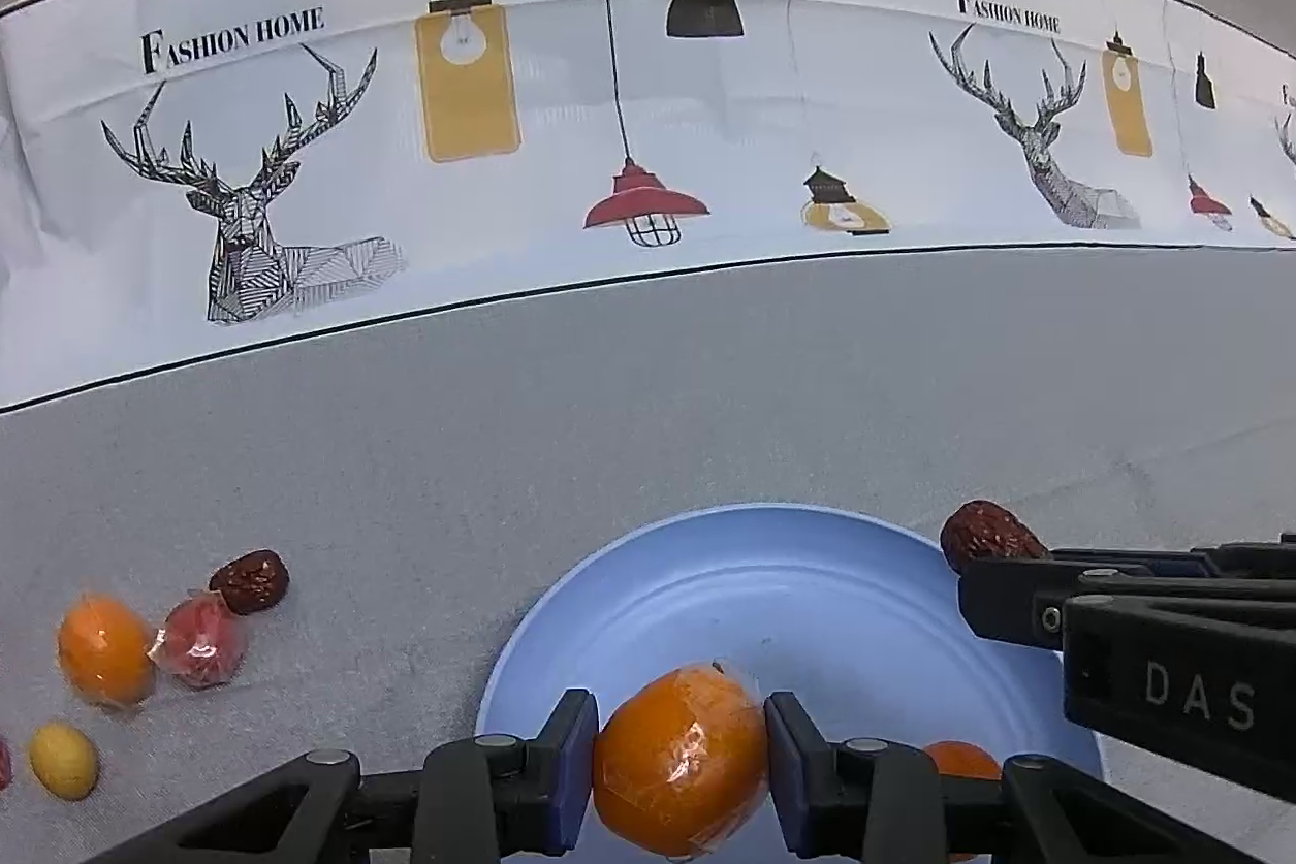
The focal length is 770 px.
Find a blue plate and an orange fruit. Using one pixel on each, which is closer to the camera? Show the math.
Blue plate: pixel (830, 608), depth ≈ 27.8 cm
Orange fruit: pixel (682, 753), depth ≈ 13.2 cm
Compare the depths: 13.2 < 27.8
Answer: orange fruit
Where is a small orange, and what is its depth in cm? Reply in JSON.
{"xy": [101, 636], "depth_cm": 21.2}
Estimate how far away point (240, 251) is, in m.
0.398
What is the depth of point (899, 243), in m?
0.484
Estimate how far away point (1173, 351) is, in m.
0.442
